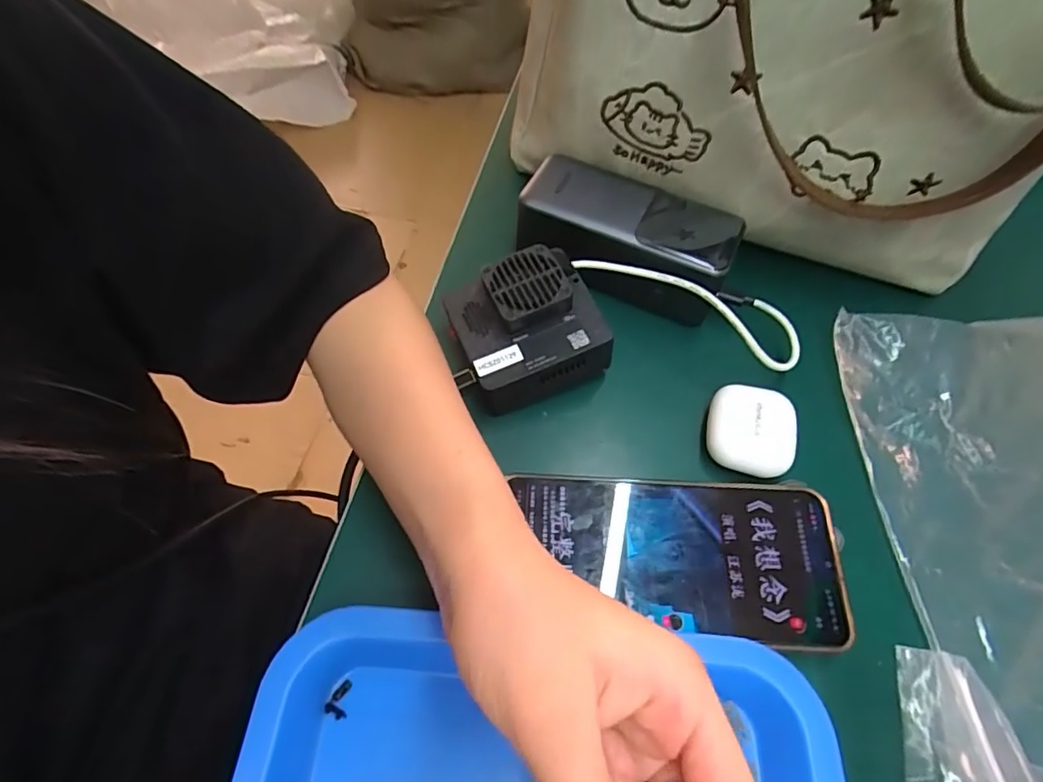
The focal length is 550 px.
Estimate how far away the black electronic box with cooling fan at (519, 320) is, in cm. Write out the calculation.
Edge pixels: (455, 377), (601, 314)
True span parallel to the image plane ~ 8.8 cm
Span in pixels = sqrt((601 - 455)**2 + (377 - 314)**2) = 159 px
Depth = focal length * true span / span in pixels = 550 * 8.8 / 159 = 30.4 cm
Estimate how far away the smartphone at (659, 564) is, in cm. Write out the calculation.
Edge pixels: (538, 540), (839, 553)
True span parallel to the image plane ~ 14.4 cm
Span in pixels = sqrt((839 - 538)**2 + (553 - 540)**2) = 301 px
Depth = focal length * true span / span in pixels = 550 * 14.4 / 301 = 26.3 cm
